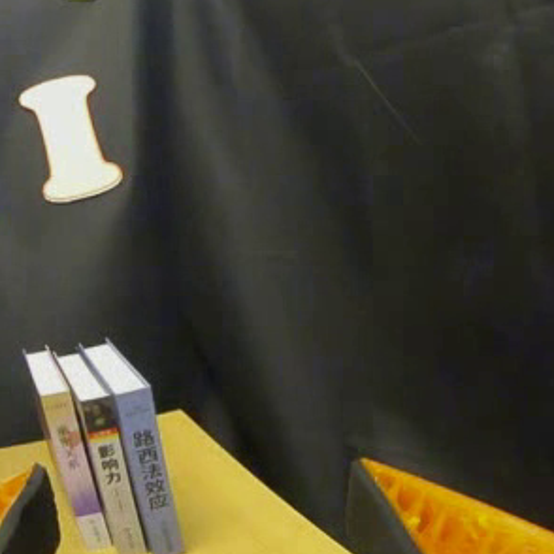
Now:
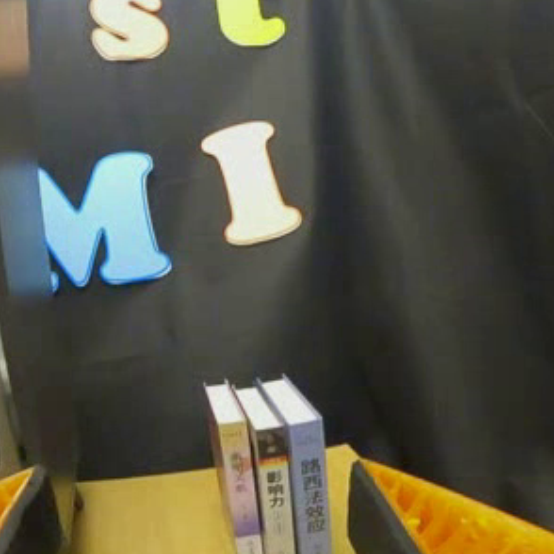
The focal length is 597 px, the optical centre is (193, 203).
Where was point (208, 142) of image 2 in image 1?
[26, 96]
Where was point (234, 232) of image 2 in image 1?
[52, 190]
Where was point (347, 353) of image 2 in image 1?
[174, 315]
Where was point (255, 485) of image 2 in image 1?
[87, 459]
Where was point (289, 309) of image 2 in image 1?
[109, 270]
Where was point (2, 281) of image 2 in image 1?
out of view
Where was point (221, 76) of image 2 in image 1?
[43, 28]
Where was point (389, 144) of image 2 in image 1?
[211, 101]
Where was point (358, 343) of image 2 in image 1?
[185, 305]
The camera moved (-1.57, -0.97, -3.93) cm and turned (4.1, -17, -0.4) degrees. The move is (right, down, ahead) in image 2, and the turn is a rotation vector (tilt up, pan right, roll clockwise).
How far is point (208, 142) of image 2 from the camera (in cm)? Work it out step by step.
In image 1: (26, 96)
Lens distortion: too large to triangulate
Depth by eye ≈ 127.0 cm
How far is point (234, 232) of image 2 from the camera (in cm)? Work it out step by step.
In image 1: (52, 190)
Lens distortion: small
With the camera's turn undone = (52, 190) rotated by (-4.1, 17, 0.4) degrees = (232, 233)
Parallax in x = 232 - 234 = -2 px, too small to triangulate
Depth by eye ≈ 121.7 cm
